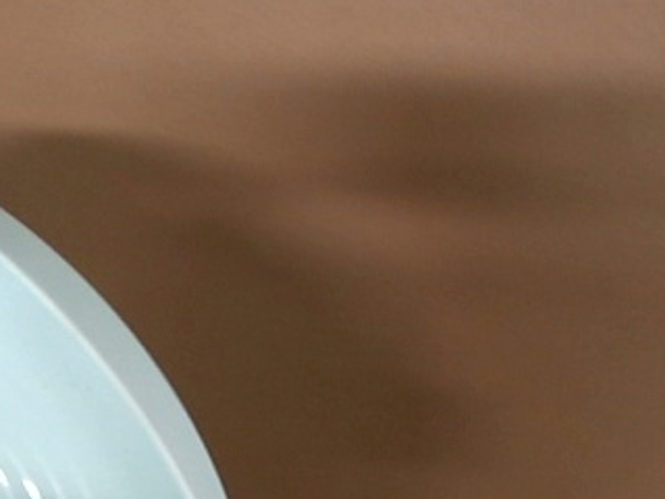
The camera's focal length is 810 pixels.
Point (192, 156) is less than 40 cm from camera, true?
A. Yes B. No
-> A
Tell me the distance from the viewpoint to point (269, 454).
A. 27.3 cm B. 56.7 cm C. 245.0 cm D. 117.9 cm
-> A
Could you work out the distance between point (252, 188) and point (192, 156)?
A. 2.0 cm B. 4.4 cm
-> A
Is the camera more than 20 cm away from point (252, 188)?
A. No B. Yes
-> B
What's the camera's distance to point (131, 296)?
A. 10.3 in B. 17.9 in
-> A
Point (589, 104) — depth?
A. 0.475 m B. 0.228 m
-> B
